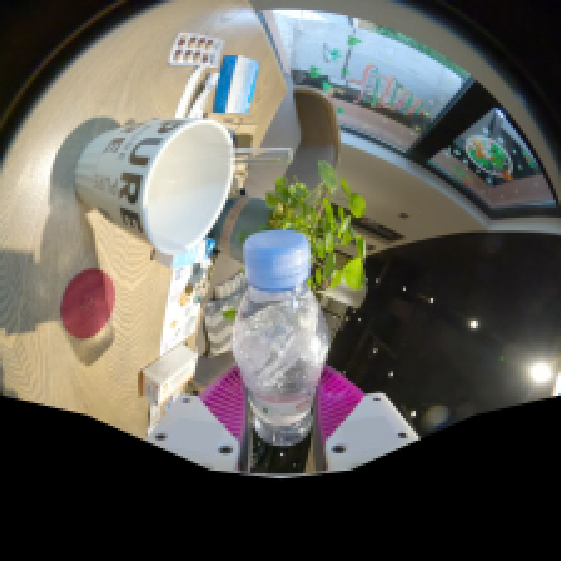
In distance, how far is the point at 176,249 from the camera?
0.130 meters

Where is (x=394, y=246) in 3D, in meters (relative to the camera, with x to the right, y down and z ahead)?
(2.515, -0.730, 4.403)

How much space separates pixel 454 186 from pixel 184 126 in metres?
1.988

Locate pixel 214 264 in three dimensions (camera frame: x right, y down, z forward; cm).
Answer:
(-16.0, -3.6, 50.0)

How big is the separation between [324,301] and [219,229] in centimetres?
611.4

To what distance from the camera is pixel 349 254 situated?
6.283 metres

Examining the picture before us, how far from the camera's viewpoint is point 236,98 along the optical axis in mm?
232

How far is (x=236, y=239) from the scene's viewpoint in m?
0.375

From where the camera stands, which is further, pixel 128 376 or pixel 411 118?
pixel 411 118

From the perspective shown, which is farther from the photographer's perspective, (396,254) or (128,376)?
(396,254)

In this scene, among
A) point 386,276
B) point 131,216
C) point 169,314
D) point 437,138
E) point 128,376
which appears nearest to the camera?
point 131,216

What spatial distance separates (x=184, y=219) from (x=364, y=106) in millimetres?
1477

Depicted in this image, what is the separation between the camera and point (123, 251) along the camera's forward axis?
216mm

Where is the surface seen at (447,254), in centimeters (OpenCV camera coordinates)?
(248.1, -37.7, 256.8)

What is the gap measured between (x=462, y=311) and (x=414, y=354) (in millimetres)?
1082

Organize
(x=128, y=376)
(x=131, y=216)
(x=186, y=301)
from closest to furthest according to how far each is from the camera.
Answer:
1. (x=131, y=216)
2. (x=128, y=376)
3. (x=186, y=301)

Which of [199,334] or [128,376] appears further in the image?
[199,334]

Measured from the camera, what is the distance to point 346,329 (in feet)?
18.623

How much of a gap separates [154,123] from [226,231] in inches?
11.45

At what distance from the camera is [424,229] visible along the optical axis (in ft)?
7.791

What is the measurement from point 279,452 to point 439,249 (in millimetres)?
4764

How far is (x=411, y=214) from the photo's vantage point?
214.9 centimetres

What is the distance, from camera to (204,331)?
118.8 cm
